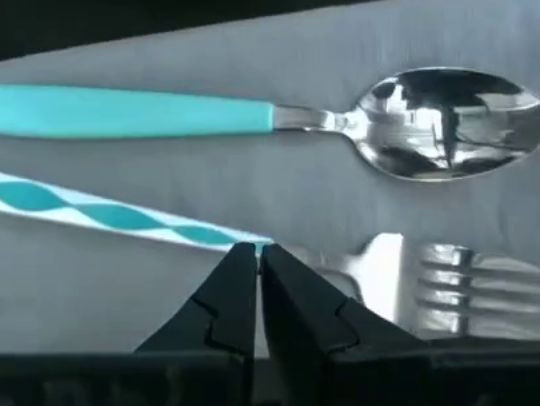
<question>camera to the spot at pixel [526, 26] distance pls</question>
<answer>16.0 cm</answer>
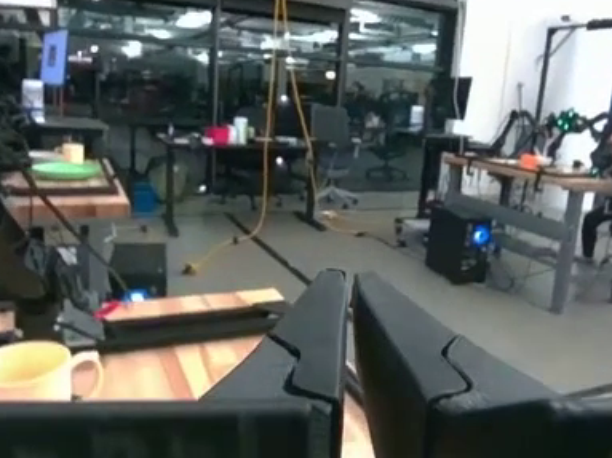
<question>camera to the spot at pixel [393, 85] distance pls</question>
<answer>535.4 cm</answer>
